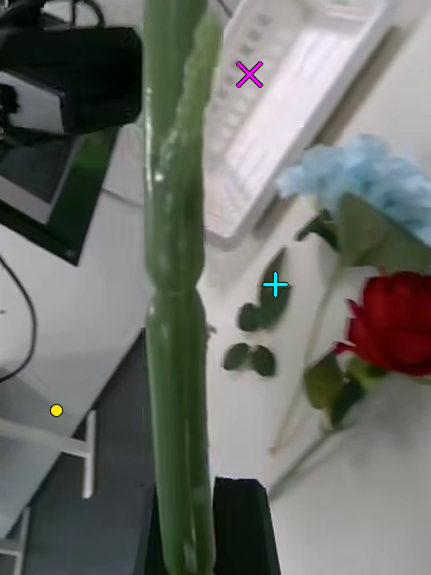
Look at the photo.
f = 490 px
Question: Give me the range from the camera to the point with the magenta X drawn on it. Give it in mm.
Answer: 762 millimetres, roughly.

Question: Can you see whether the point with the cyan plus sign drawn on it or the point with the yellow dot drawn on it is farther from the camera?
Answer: The point with the yellow dot drawn on it is more distant.

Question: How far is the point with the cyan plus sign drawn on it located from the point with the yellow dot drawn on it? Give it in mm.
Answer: Roughly 2991 millimetres.

